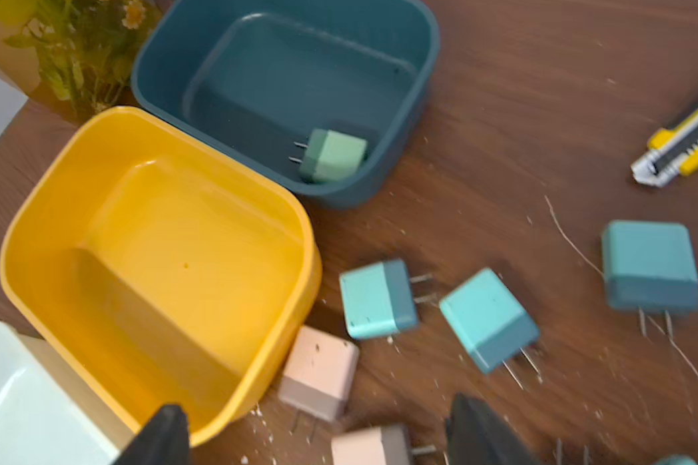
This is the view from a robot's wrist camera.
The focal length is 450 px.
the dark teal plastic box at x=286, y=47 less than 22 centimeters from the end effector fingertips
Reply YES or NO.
NO
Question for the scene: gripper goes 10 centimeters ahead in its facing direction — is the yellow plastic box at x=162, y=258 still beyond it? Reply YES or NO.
YES
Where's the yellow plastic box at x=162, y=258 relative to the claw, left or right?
left
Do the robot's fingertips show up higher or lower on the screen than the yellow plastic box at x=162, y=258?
lower
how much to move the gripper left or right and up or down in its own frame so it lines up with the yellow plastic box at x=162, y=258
12.8 centimeters left, then 15.1 centimeters down
